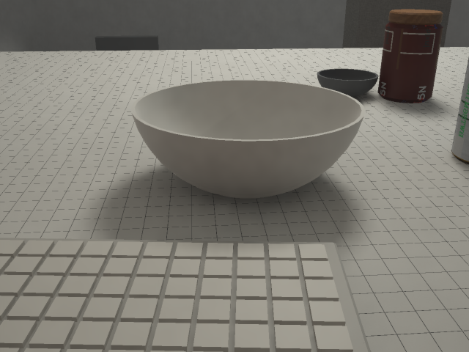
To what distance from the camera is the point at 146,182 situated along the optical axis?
0.437 metres

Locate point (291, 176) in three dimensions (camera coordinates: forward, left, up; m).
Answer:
(0.363, -0.042, 0.000)

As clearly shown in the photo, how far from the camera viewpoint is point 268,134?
0.499 m

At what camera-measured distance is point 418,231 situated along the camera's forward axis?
0.358 meters

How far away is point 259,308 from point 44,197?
239 mm

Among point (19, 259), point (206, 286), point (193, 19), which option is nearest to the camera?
point (206, 286)

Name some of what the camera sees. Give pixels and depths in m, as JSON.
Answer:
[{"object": "bowl", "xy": [347, 85], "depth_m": 0.696}]

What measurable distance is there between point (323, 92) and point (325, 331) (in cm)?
28.9

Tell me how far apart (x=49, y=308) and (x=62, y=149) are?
0.967 ft

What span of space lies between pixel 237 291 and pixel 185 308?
30 mm

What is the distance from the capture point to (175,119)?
1.566 ft

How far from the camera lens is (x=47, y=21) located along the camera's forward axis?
4.455m

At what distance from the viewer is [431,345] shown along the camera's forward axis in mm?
250

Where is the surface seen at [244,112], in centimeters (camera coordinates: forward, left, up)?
(50.9, -1.0, 6.6)

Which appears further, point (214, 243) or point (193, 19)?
point (193, 19)

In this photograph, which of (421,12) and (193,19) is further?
(193,19)

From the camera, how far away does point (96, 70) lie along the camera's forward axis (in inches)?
35.75

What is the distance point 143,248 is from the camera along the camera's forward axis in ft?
1.011
